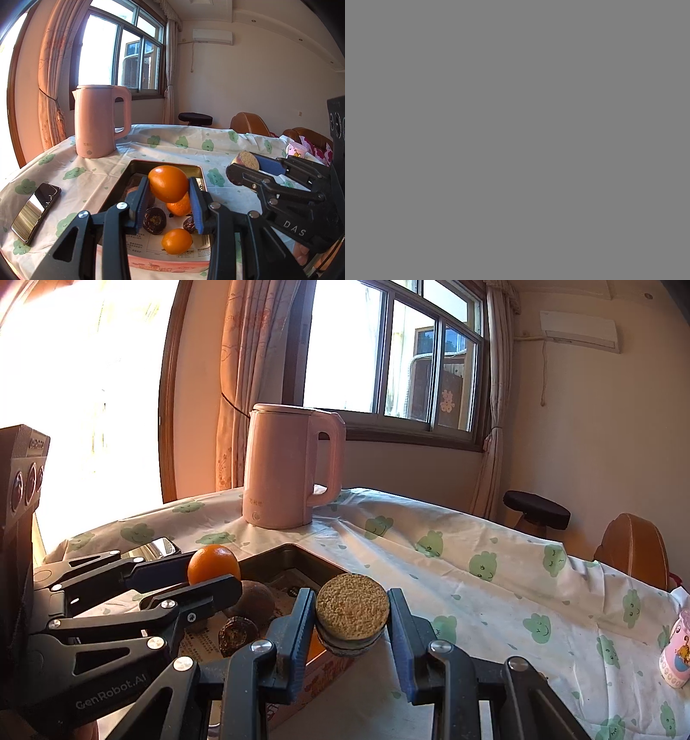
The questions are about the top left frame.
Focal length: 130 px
Operator: I want to know how far the pink kettle @ (99, 120) is from the camera.
Robot: 333 mm.
Operator: What's the spatial distance between the cloth-covered table @ (172, 142) and the sugarcane @ (246, 160)?
Robot: 337 mm.
Operator: Tell me the distance between the camera and the cloth-covered table @ (172, 142).
Robot: 455 mm.
Operator: Give the depth of the sugarcane @ (246, 160) relative to the camera.
Robot: 128 mm.
Operator: Can you tell how far the surface at (251, 61) is from the camera?
Robot: 1767 mm.
Operator: Determine whether the surface at (90, 178) is positioned at a distance of less than 480 mm from the camera.
Robot: Yes.
